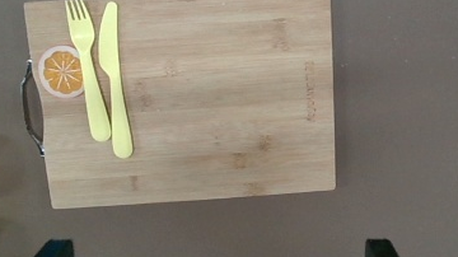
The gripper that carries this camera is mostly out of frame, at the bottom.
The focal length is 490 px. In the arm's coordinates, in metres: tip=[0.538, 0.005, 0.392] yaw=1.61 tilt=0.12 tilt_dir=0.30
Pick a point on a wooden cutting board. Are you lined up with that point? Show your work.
Wooden cutting board: at (227, 70)
Where the gripper would land: (231, 50)
Offset right in the picture ~ -0.006 m
Offset up in the picture ~ -0.022 m
Picture right, in the arm's axes = (cos(yaw), sin(yaw)) = (cos(1.61), sin(1.61)) = (-0.039, 0.999)
Picture up, in the arm's axes = (-sin(yaw), cos(yaw)) = (-0.999, -0.039)
Move = offset right * picture right + offset up * picture up = -0.006 * (-0.039, 0.999) + (-0.022) * (-0.999, -0.039) = (0.022, -0.005) m
Goal = tip + move = (0.538, 0.005) + (0.022, -0.005) = (0.560, 0.000) m
Length of the move = sqrt(0.022**2 + (-0.005)**2) = 0.023 m
Lined up (within 0.02 m)? 0.023 >= 0.02, so no
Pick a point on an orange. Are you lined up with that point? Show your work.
Orange: at (60, 68)
Where the gripper would land: (231, 50)
Offset right in the picture ~ -0.186 m
Offset up in the picture ~ -0.014 m
Picture right, in the arm's axes = (cos(yaw), sin(yaw)) = (cos(1.61), sin(1.61)) = (-0.039, 0.999)
Picture up, in the arm's axes = (-sin(yaw), cos(yaw)) = (-0.999, -0.039)
Move = offset right * picture right + offset up * picture up = -0.186 * (-0.039, 0.999) + (-0.014) * (-0.999, -0.039) = (0.021, -0.185) m
Goal = tip + move = (0.538, 0.005) + (0.021, -0.185) = (0.559, -0.180) m
Length of the move = sqrt(0.021**2 + (-0.185)**2) = 0.186 m
Lined up (within 0.02 m)? 0.186 >= 0.02, so no
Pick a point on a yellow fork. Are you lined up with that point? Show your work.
Yellow fork: at (83, 32)
Where the gripper would land: (231, 50)
Offset right in the picture ~ -0.158 m
Offset up in the picture ~ 0.024 m
Picture right, in the arm's axes = (cos(yaw), sin(yaw)) = (cos(1.61), sin(1.61)) = (-0.039, 0.999)
Picture up, in the arm's axes = (-sin(yaw), cos(yaw)) = (-0.999, -0.039)
Move = offset right * picture right + offset up * picture up = -0.158 * (-0.039, 0.999) + 0.024 * (-0.999, -0.039) = (-0.018, -0.159) m
Goal = tip + move = (0.538, 0.005) + (-0.018, -0.159) = (0.520, -0.154) m
Length of the move = sqrt((-0.018)**2 + (-0.159)**2) = 0.160 m
Lined up (within 0.02 m)? 0.160 >= 0.02, so no
